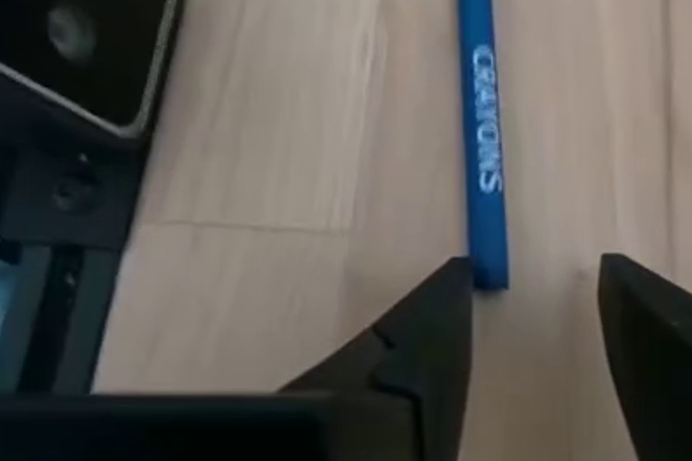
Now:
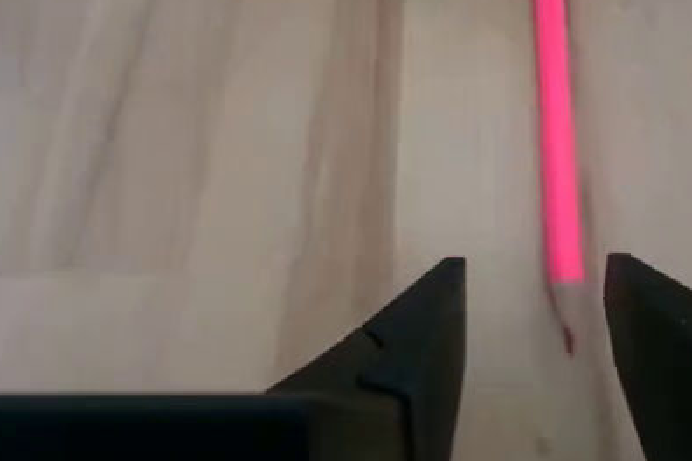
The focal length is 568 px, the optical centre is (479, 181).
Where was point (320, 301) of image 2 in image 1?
out of view
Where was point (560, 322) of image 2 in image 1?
out of view
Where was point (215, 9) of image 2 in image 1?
out of view
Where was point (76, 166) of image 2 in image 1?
[647, 159]
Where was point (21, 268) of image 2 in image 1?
hidden
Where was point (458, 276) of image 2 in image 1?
on the gripper
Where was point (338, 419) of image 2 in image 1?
on the gripper
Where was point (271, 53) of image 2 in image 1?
out of view
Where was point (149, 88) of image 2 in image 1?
out of view
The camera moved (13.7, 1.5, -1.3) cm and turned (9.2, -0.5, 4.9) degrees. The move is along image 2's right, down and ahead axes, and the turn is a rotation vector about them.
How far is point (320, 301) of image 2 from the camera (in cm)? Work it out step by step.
In image 1: out of view, so can't triangulate
Depth: about 12.5 cm
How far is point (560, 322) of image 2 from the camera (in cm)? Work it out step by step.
In image 1: out of view, so can't triangulate
Depth: about 12.4 cm
